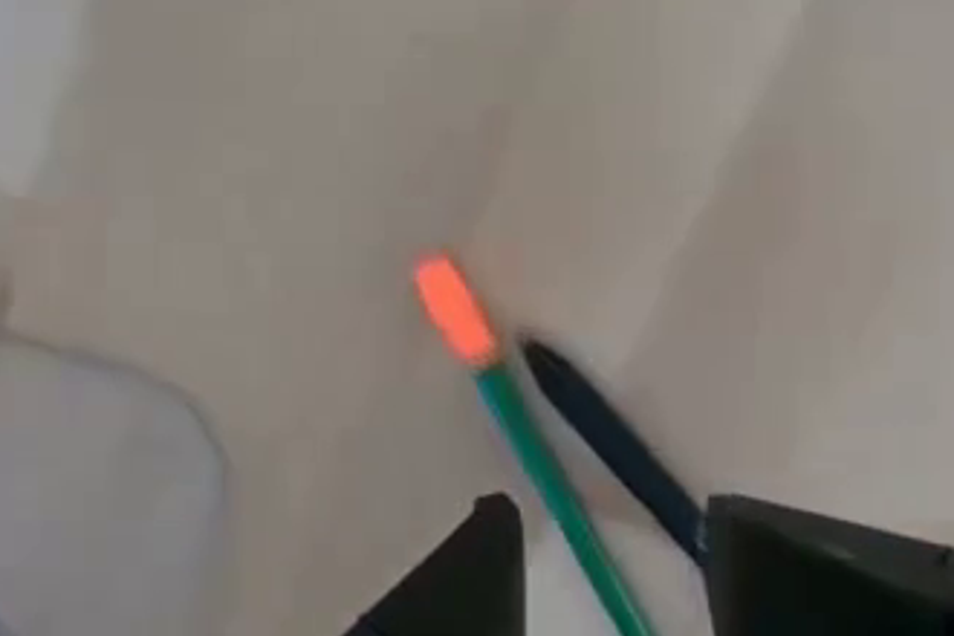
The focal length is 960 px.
distance gripper fingertips→the black pen located at (x=608, y=452) in cm? No need to be exact. Reply in plain English.
Answer:
Looks like 11 centimetres.
